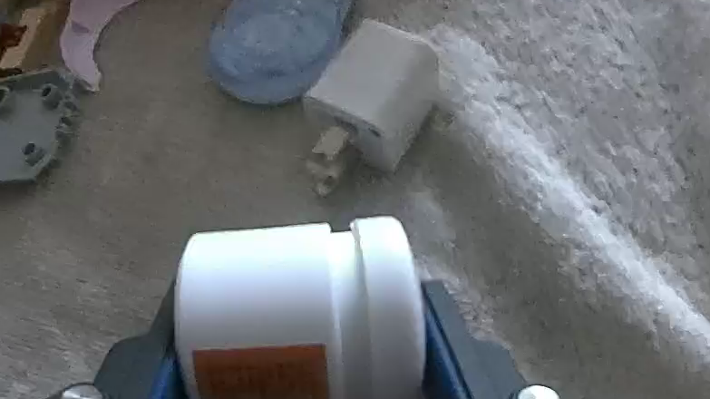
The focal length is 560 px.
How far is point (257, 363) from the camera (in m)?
0.086
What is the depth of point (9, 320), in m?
0.140
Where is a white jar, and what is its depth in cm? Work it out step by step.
Location: (293, 322)
Edge pixels: (175, 335), (423, 312)
Apparent size = √((423 - 175)² + (335 - 312)²) = 249 px
Actual size ≈ 4.2 cm
Depth = focal length · actual size / apparent size = 560 · 4.2 / 249 = 9.4 cm
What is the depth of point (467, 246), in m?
0.132
